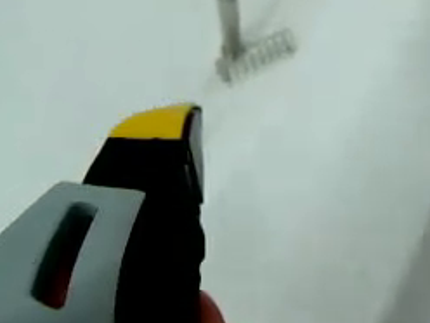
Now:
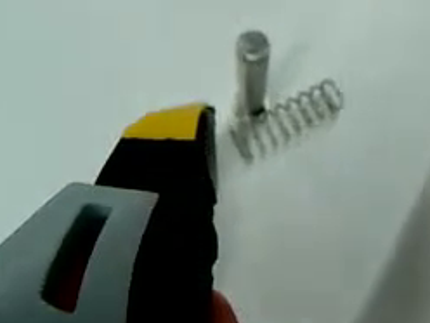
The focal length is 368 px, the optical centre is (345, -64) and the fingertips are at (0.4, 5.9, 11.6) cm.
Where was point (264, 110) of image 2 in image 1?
[242, 48]
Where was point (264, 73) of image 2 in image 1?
[237, 11]
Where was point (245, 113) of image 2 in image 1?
[227, 54]
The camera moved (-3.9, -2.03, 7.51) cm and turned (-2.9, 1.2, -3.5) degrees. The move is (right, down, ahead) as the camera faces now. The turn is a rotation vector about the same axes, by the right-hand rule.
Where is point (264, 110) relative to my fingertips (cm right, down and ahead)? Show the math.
In image 1: (242, 48)
Lens distortion: too large to triangulate
Depth by eye: about 14.7 cm
Right of the camera: about -3.6 cm
Down from the camera: about 7.6 cm
From the fingertips = (right, down, depth) - fingertips = (-3.6, 7.6, 14.7) - (0.4, 5.9, 11.6) = (-4.0, 1.7, 3.1) cm
If I closed now, would that point be between the fingertips? no
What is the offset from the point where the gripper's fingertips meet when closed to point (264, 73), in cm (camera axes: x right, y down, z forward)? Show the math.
In image 1: (237, 11)
Lens distortion: noticeable, but triangulation still works here
With the camera's turn undone = (237, 11) rotated by (2.9, -1.2, 3.5) degrees = (226, -15)
Parallax in y = -15 - 73 = -88 px
Pixels from centre = -15 - (-64) = 49 px
Depth = (focal length * move down - pixels from centre * move ahead) / parallax = (368 * (-2.03) - 49 * 7.51) / (-88) = (-747.04 - 367.99) / (-88) = -1115.03 / (-88) = 12.7 cm
Right of the camera: about -3.0 cm
Down from the camera: about 5.0 cm
From the fingertips = (right, down, depth) - fingertips = (-3.0, 5.0, 12.7) - (0.4, 5.9, 11.6) = (-3.4, -0.9, 1.1) cm
If I closed now, would that point be between the fingertips? maybe
